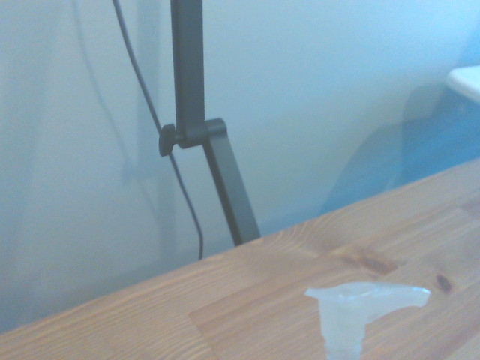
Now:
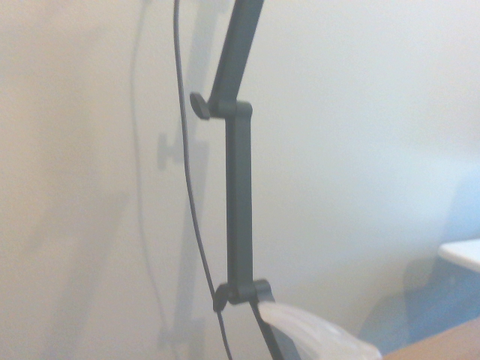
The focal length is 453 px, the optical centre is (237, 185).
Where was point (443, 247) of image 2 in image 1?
[453, 72]
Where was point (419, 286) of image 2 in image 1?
[421, 115]
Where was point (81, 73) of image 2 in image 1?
out of view
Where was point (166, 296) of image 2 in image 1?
[125, 132]
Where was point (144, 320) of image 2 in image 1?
[103, 156]
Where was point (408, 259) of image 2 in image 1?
[412, 87]
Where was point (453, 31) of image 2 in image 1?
out of view
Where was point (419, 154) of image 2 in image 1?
out of view
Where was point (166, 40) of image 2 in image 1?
out of view
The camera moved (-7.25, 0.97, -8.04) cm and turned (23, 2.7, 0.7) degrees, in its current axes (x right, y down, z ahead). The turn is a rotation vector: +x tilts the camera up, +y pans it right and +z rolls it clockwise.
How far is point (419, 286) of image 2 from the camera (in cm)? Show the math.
Match in image 1: (421, 115)
Lens distortion: small
Corrected for the turn = (421, 115) rotated by (-23, -2.7, -0.7) degrees = (400, 297)
Parallax in x = 400 - 419 = -19 px
Pixels from centre = 400 - 237 = 163 px
Depth = (focal length · move right - pixels from centre · move ahead) / parallax = (453 · (-7.25) - 163 · (-8.04)) / (-19) = (-3284.25 - (-1310.52)) / (-19) = -1973.73 / (-19) = 103.9 cm
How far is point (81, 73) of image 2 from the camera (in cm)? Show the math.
Match in image 1: out of view, so can't triangulate
Depth ≈ 50.4 cm
